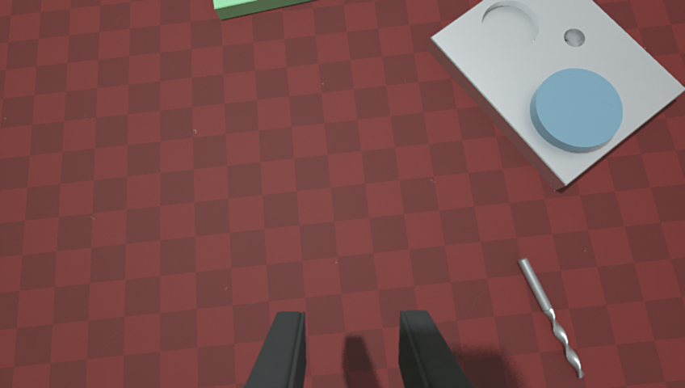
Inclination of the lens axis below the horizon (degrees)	78 degrees
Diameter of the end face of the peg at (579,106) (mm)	41mm
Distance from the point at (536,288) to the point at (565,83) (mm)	100mm
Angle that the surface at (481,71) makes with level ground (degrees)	0 degrees
